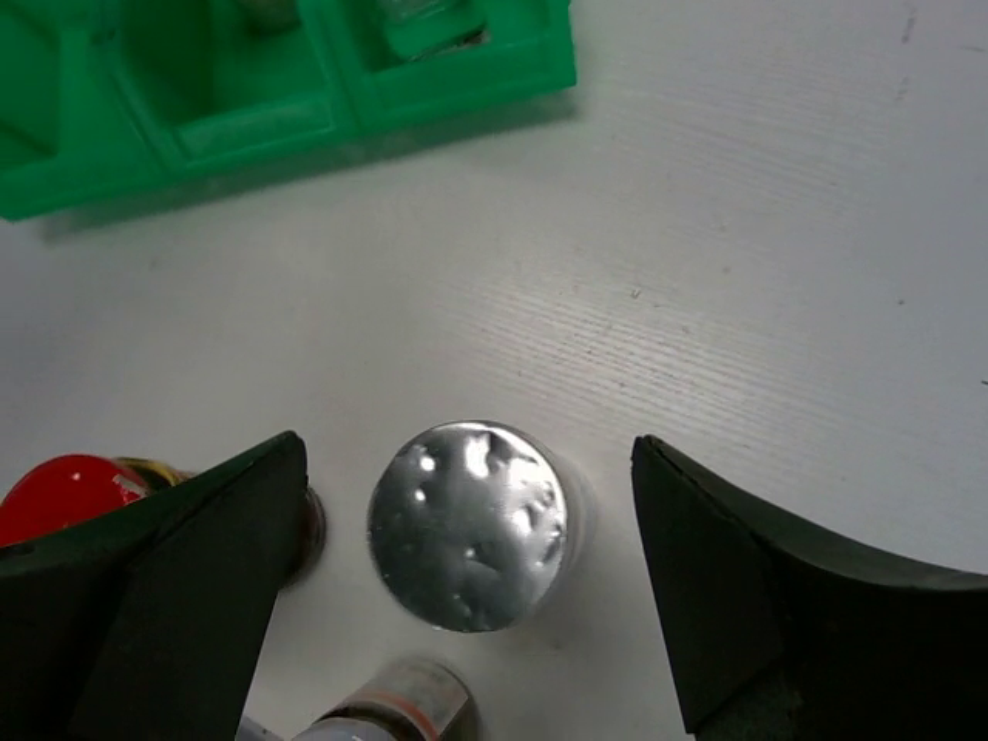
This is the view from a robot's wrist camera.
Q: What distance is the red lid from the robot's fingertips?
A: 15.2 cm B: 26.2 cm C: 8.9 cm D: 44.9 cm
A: A
